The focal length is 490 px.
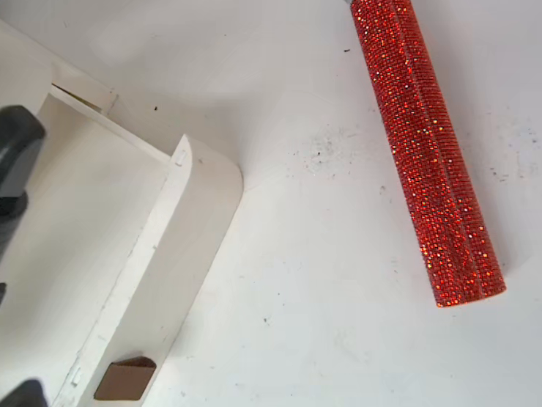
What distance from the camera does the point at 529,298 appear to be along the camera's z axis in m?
0.287

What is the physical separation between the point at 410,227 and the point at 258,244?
0.102 metres

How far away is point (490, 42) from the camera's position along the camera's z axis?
1.017ft

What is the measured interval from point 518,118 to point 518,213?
0.183ft

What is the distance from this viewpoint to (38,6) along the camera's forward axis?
0.444 m

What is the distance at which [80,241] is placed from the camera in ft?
1.255

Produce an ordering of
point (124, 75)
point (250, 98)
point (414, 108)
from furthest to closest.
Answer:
point (124, 75)
point (250, 98)
point (414, 108)

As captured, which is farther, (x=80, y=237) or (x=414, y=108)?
(x=80, y=237)

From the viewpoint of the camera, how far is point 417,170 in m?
0.283

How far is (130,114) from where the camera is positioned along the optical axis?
15.45 inches

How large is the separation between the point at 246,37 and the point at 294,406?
24.1 cm

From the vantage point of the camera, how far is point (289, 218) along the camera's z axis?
1.113ft

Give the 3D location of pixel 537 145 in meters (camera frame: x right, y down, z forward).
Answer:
(0.164, -0.034, 0.294)

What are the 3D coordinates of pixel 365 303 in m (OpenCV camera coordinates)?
(0.060, 0.056, 0.316)

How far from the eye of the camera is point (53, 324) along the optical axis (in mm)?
381

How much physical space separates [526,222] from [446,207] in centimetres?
5.9

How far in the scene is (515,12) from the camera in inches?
12.09

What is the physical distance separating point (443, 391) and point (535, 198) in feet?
0.387

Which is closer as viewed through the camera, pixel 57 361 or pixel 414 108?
pixel 414 108

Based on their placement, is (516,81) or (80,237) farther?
(80,237)

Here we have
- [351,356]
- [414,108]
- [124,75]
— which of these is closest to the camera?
[414,108]

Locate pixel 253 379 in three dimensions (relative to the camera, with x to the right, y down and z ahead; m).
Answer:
(-0.010, 0.102, 0.333)

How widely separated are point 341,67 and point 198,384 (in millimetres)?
222
